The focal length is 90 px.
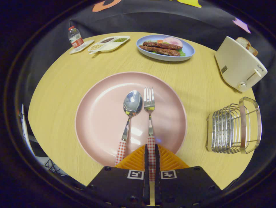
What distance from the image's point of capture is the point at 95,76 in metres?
0.222

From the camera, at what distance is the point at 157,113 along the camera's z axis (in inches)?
6.37

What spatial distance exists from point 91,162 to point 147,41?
0.391 metres

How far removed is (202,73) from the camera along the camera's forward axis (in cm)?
20.8

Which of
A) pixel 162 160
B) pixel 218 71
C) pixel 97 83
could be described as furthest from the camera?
pixel 218 71

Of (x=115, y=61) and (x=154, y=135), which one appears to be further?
(x=115, y=61)

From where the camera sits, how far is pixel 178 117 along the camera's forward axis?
14.6 centimetres

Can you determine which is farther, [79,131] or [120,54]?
[120,54]

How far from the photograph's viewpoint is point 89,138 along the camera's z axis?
0.481 feet

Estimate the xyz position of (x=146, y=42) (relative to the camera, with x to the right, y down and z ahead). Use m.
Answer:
(0.015, -0.220, 0.228)

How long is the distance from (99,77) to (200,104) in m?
0.256

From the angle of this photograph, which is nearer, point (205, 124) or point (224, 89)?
point (205, 124)

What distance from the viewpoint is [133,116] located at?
16.5 cm

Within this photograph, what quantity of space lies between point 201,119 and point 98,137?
0.676 ft

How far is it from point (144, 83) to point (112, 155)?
0.169 meters

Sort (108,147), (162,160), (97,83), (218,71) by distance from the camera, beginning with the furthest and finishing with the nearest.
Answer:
(218,71) > (97,83) > (108,147) > (162,160)

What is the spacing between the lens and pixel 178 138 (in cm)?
13.0

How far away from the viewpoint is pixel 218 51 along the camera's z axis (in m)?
0.202

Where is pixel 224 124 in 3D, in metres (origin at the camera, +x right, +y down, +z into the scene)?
(0.149, 0.041, 0.104)

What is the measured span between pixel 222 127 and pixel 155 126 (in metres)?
0.127

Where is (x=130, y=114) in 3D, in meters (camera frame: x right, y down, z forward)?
(-0.014, 0.021, 0.163)

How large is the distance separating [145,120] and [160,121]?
26 mm

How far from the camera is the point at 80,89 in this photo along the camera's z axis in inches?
8.22
